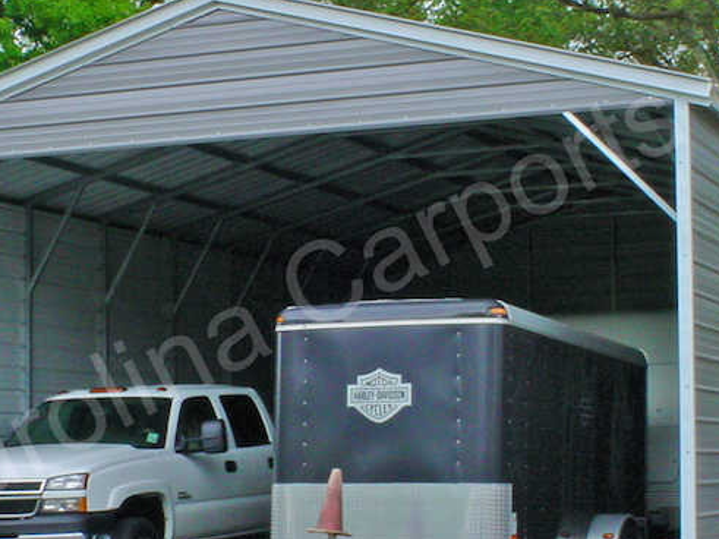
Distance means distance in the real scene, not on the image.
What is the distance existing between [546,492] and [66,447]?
15.0ft

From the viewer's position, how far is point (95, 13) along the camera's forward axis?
26013 millimetres

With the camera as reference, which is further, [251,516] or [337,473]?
[251,516]

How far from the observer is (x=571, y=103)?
37.9 feet

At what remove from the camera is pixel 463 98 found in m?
11.9

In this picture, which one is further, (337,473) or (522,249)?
(522,249)

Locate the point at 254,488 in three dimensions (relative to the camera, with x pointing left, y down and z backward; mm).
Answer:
(1089, 2261, -14679)

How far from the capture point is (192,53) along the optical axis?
12800 mm

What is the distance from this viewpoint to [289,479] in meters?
11.6

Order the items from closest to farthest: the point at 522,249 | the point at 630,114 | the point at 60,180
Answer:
1. the point at 630,114
2. the point at 60,180
3. the point at 522,249

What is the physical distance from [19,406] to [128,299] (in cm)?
242

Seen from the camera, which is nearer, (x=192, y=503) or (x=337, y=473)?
(x=337, y=473)

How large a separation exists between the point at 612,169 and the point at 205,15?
7284 mm

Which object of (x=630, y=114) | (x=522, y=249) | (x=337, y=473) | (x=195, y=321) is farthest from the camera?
(x=522, y=249)

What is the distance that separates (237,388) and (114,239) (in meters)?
2.95

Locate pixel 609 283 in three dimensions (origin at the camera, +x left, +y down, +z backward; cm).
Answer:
(-384, 22, -2197)

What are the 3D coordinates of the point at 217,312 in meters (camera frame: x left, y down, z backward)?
(1.91, 0.58, -19.25)

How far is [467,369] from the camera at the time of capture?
36.4 feet

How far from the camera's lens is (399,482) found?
11.2 m

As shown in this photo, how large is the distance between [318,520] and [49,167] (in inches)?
215

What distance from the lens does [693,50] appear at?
1112 inches

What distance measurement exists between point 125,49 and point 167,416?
352cm

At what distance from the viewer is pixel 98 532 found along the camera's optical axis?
12272 mm
